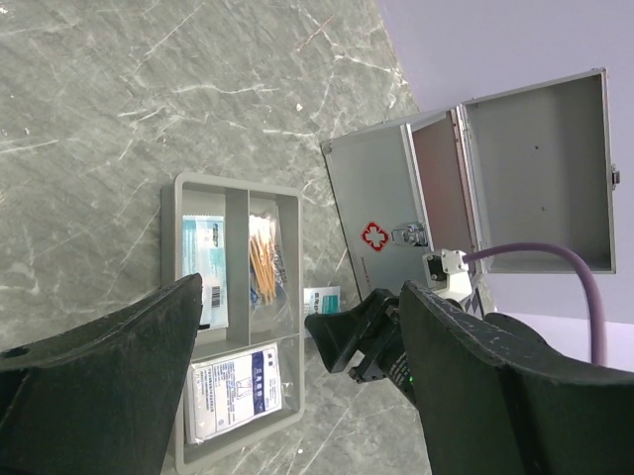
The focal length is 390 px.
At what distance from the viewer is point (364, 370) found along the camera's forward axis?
14.78 inches

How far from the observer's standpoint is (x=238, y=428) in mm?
345

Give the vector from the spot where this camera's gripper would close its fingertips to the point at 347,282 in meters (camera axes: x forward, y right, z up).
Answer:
(0.367, 0.048, -0.039)

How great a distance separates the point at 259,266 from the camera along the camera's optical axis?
0.384 metres

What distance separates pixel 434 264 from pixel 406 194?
0.091 m

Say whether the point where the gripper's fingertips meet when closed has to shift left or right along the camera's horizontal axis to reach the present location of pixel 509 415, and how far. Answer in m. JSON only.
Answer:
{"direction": "right", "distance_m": 0.039}

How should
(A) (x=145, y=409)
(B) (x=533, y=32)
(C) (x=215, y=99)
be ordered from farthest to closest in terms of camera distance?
(B) (x=533, y=32), (C) (x=215, y=99), (A) (x=145, y=409)

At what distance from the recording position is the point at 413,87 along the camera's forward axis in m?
0.666

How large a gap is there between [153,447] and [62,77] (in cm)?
26.9

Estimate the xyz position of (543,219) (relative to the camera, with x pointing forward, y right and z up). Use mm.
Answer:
(535, 316, 29)

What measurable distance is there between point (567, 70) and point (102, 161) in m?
0.605

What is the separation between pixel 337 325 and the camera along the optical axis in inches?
15.94

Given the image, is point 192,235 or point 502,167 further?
point 502,167

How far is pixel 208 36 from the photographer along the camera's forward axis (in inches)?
14.10

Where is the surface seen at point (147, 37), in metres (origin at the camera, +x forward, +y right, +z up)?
(0.314, -0.138, 0.166)

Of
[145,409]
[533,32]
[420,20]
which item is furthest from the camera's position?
[420,20]

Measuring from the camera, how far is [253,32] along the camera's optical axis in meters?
0.401

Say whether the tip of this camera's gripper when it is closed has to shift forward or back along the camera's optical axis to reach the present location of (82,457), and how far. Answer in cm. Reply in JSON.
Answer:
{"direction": "back", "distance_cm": 7.3}

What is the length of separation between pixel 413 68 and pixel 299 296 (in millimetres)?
461

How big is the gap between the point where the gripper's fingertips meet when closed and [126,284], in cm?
20.5

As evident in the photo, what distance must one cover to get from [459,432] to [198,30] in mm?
380

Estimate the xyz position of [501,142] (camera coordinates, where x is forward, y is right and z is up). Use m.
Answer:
(0.533, 0.257, 0.136)

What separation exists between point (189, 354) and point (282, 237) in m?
0.266

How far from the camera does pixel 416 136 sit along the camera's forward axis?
21.76 inches

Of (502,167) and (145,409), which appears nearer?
(145,409)

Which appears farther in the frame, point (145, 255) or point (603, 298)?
point (603, 298)

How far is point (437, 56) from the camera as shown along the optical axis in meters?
0.611
